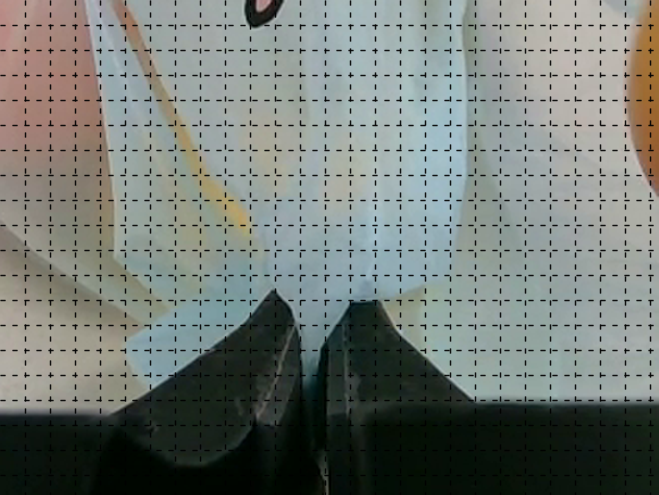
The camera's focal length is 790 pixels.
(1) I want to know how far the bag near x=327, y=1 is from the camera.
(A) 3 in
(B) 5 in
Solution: (B)
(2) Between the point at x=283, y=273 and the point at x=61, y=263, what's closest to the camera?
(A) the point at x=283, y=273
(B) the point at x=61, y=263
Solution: (A)
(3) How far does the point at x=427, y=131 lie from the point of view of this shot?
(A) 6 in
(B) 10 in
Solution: (A)
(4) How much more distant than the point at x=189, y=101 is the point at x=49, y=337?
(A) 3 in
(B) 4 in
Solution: (B)
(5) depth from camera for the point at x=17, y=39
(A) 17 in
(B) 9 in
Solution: (B)
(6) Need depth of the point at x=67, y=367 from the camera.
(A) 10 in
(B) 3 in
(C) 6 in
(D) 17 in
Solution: (A)
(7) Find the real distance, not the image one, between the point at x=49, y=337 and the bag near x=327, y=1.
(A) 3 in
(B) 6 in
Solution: (B)
